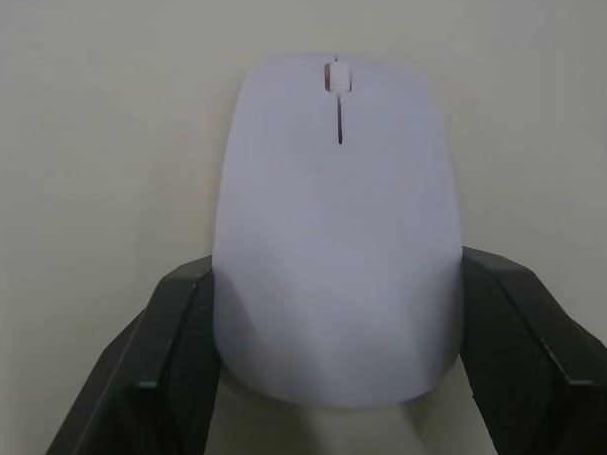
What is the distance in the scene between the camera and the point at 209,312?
8.0 cm

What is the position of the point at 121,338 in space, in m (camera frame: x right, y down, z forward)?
(-0.030, 0.018, 0.064)

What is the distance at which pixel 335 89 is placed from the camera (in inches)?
4.22

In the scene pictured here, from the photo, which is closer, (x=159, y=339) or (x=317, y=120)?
(x=159, y=339)

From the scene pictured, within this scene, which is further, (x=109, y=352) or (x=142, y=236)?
(x=142, y=236)

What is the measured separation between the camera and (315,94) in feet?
0.348

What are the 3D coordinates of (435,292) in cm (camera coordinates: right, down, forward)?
(2.8, 1.4, 8.5)

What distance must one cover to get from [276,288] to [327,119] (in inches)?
1.82

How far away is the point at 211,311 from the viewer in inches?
3.21

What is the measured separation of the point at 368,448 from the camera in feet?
0.281

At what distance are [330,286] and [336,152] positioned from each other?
0.110 feet

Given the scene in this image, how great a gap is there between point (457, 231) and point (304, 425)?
55 mm

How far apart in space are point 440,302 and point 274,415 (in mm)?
44

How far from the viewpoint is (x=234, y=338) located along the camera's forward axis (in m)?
0.081

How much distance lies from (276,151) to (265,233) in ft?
0.073

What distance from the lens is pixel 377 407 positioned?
0.080 m

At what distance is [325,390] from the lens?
0.078m

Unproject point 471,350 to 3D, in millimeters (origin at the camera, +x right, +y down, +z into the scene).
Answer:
(34, 25, 81)

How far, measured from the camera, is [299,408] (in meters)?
0.086

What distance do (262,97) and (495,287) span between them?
74mm
